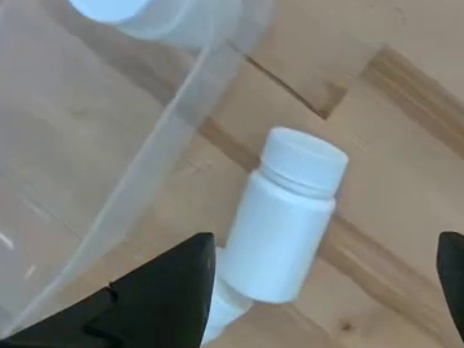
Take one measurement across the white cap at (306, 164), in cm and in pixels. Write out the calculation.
Actual size ~ 3.4 cm
Endpoints: (264, 147), (340, 179)
Apparent size = sqrt((340 - 264)**2 + (179 - 147)**2) = 82 px
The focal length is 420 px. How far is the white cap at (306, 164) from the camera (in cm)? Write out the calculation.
Distance = focal length * actual size / apparent size = 420 * 3.4 / 82 = 17.4 cm
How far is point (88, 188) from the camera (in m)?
0.234
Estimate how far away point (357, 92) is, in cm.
19.3
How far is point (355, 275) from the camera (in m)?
0.212
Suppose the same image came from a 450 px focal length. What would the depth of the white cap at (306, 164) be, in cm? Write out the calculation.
Distance = focal length * actual size / apparent size = 450 * 3.4 / 82 = 18.7 cm
